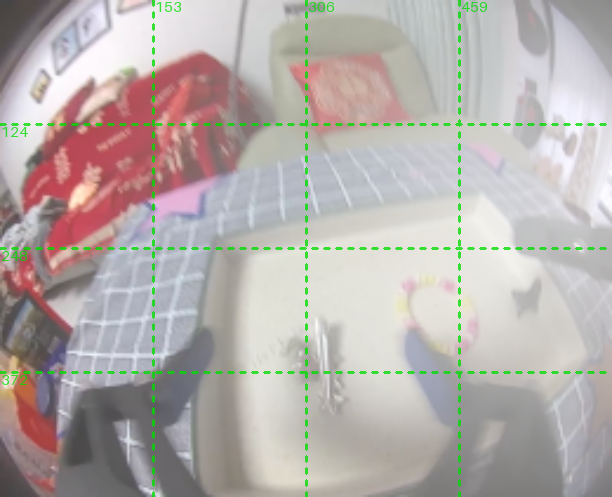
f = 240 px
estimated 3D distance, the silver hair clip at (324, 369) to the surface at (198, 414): 8.5 cm.
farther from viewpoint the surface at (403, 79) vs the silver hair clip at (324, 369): The surface at (403, 79).
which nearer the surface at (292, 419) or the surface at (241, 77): The surface at (292, 419).
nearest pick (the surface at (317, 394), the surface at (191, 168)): The surface at (317, 394).
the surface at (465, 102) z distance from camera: 72.9 cm.
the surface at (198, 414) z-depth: 10.8 cm.
